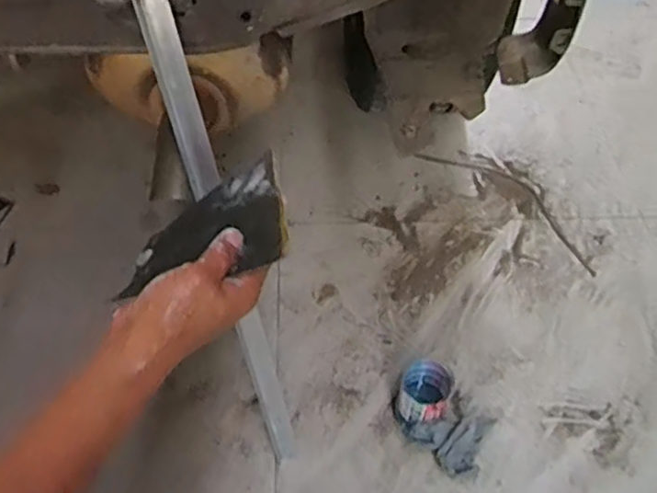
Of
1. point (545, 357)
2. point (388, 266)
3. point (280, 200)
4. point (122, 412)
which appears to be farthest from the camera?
point (388, 266)

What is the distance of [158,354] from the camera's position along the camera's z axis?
1.291 ft

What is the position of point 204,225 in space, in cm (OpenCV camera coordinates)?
(-9.5, -1.6, 48.3)

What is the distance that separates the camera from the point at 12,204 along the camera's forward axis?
1.032 m

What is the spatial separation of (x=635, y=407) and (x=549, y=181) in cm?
40.9

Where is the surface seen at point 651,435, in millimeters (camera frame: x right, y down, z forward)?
(397, 232, 785)

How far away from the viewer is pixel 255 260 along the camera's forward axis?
0.427m

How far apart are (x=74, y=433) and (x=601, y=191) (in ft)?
3.105

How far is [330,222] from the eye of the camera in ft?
3.392

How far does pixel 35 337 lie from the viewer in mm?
862

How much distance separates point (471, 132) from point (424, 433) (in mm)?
620

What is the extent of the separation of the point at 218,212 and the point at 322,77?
2.463 ft

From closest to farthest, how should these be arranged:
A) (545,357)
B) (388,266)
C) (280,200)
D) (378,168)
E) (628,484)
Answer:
1. (280,200)
2. (628,484)
3. (545,357)
4. (388,266)
5. (378,168)

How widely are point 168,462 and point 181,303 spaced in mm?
438

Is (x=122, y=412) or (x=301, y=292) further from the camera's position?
(x=301, y=292)

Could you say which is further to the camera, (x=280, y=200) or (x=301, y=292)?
(x=301, y=292)

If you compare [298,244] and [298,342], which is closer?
[298,342]

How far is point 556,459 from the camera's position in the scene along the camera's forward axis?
2.577 feet

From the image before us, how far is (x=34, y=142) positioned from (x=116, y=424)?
0.857 m

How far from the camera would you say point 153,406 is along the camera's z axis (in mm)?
803

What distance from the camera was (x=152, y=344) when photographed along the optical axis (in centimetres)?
39.4

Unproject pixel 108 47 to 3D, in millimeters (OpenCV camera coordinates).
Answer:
(-193, -175, 553)

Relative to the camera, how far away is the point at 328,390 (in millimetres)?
840
